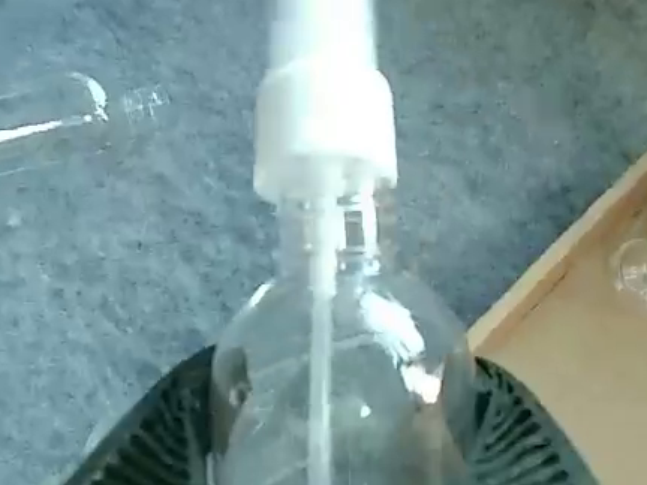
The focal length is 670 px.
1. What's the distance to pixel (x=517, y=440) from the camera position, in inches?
The camera is 3.7 inches from pixel (x=517, y=440).
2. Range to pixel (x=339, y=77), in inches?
Estimated at 3.9 inches.
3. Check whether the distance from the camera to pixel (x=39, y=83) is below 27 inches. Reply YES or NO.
YES.
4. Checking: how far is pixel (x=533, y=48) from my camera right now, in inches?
Its depth is about 13.6 inches.
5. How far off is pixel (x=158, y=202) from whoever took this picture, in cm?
It's about 27.4 centimetres away.
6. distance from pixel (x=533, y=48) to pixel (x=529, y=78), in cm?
I'd say 2.3 centimetres.
